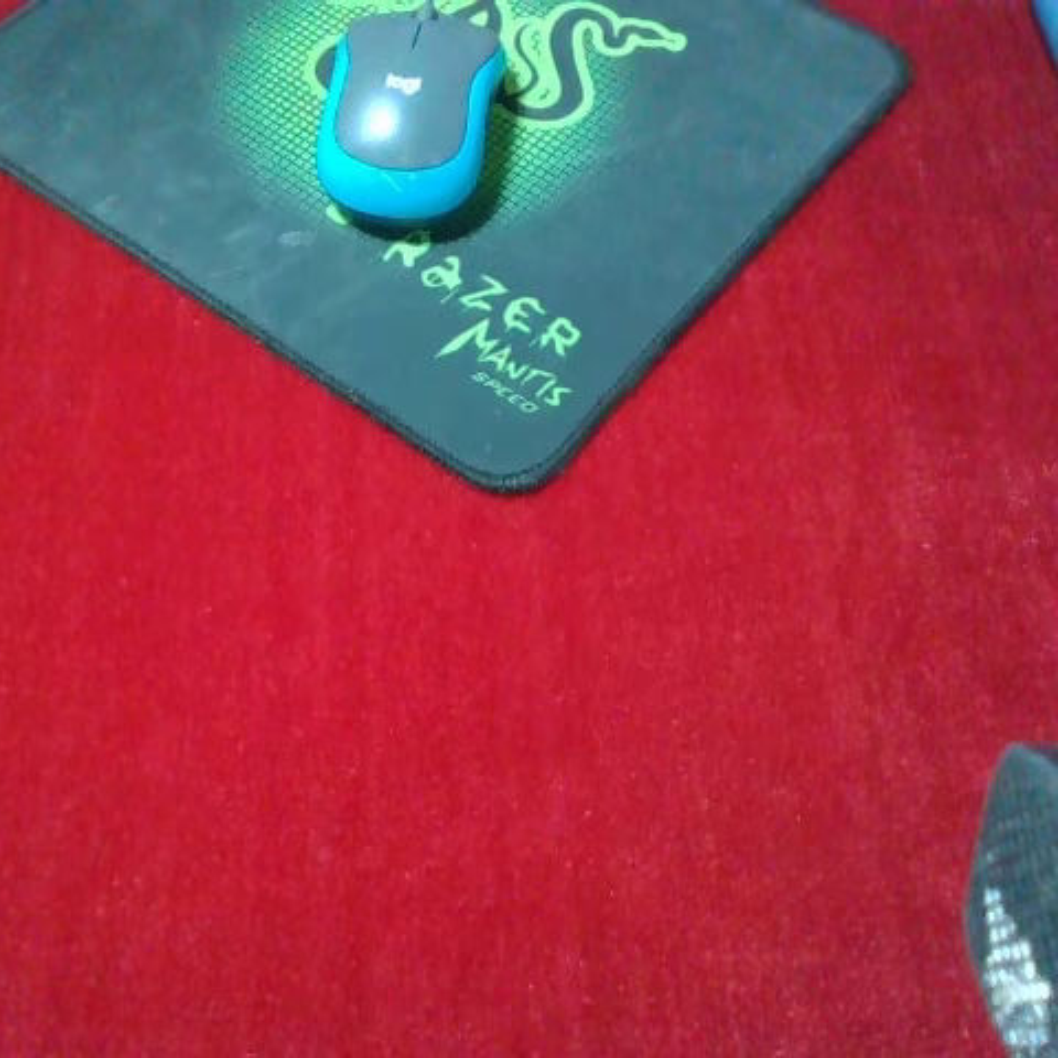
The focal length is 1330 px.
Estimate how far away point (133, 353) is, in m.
0.425
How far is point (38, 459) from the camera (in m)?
0.405
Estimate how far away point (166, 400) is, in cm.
41.5
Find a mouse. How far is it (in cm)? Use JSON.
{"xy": [419, 76], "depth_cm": 43.0}
